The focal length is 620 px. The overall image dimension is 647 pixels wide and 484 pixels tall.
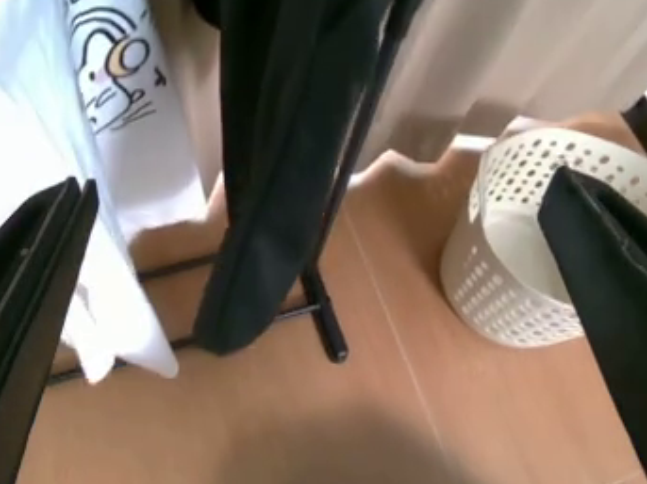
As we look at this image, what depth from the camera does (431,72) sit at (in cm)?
114.3

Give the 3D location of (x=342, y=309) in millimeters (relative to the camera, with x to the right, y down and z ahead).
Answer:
(39, 147, 1353)

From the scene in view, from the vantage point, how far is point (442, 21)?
1.020 metres

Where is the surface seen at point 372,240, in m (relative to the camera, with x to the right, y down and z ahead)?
(0.112, -0.006, 1.448)

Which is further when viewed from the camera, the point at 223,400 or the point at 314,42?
the point at 223,400

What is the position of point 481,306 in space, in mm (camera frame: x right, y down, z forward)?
(309, 125, 1241)

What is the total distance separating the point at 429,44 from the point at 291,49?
672 mm

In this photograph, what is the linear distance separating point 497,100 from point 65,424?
3.560ft

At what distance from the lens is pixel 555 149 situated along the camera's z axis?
127.5cm

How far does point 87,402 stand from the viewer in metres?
1.184

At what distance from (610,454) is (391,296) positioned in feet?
1.743

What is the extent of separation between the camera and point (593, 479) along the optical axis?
1260 mm

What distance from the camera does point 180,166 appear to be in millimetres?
883

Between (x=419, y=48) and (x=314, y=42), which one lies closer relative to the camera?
(x=314, y=42)

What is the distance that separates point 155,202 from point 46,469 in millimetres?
585

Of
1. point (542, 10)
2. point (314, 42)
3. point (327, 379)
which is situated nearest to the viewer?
point (314, 42)

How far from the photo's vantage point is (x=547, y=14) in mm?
1062

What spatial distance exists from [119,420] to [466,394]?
0.703 m

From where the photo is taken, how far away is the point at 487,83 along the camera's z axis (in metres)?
1.225

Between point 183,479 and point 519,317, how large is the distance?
2.286 ft

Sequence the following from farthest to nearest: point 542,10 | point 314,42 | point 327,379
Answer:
1. point 327,379
2. point 542,10
3. point 314,42

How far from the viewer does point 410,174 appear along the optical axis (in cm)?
155.3

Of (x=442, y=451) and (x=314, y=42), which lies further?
(x=442, y=451)
